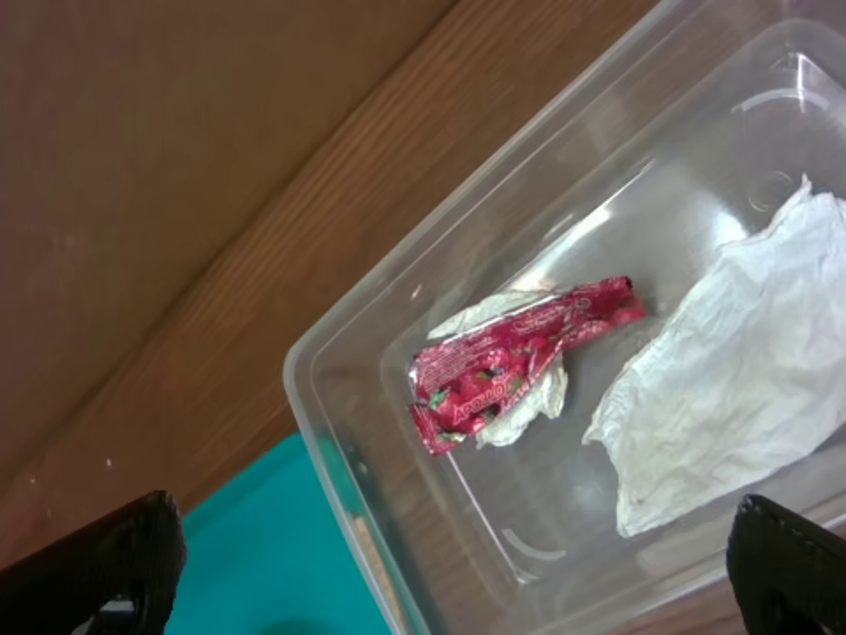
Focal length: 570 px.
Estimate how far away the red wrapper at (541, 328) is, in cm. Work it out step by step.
Real size ≈ 13.3 cm
Edge pixels: (412, 415), (619, 277)
Apparent size = sqrt((619 - 412)^2 + (415 - 277)^2) = 249 px
Distance = focal length * real size / apparent size = 570 * 13.3 / 249 = 30.4 cm
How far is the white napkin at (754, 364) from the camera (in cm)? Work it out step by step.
Real size ≈ 8.9 cm
Edge pixels: (687, 297), (826, 436)
Apparent size = sqrt((826 - 687)^2 + (436 - 297)^2) = 197 px
Distance = focal length * real size / apparent size = 570 * 8.9 / 197 = 25.8 cm
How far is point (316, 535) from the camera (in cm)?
42.9
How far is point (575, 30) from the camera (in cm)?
35.0
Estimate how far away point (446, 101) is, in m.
0.40
